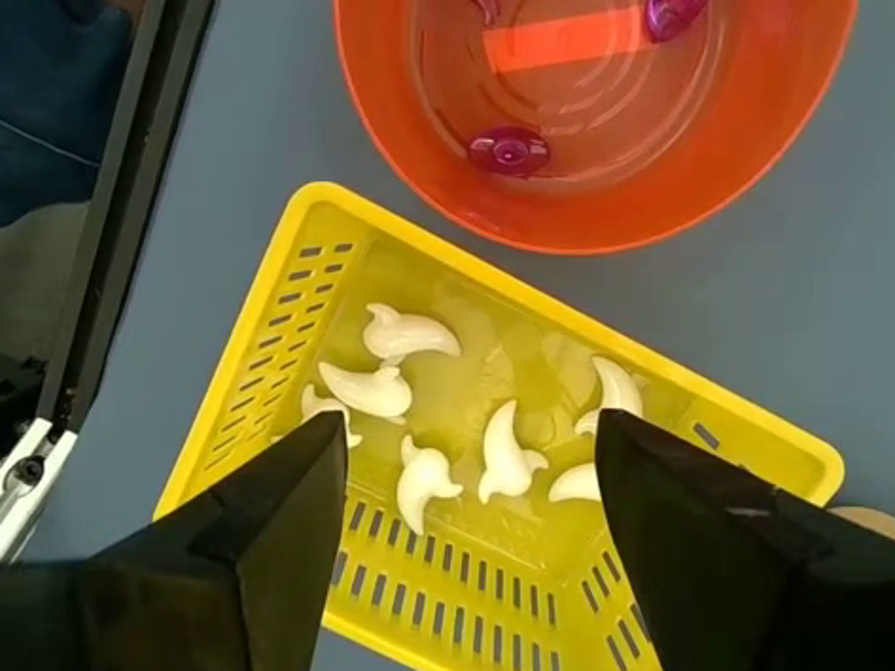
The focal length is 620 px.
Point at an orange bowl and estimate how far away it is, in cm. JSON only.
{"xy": [591, 114], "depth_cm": 18.5}
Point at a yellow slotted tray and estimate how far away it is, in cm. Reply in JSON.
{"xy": [385, 586], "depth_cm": 19.6}
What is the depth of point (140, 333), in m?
0.218
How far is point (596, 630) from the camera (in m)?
0.201
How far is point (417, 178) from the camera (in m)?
0.154
